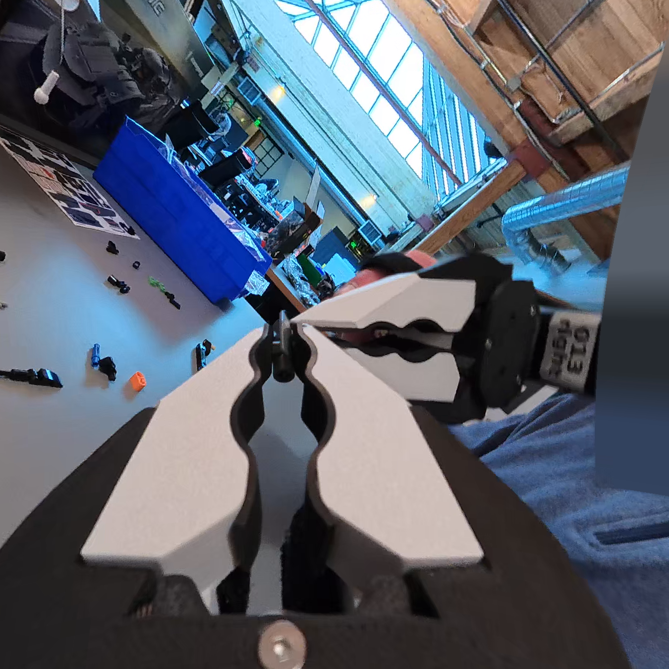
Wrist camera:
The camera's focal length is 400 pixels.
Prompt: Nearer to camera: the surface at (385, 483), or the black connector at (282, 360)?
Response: the surface at (385, 483)

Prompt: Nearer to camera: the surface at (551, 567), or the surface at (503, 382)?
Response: the surface at (551, 567)

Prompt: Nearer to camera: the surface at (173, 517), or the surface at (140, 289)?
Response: the surface at (173, 517)

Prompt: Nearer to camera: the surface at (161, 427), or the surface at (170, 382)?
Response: the surface at (161, 427)

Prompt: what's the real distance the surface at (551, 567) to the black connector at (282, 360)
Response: about 3.5 inches

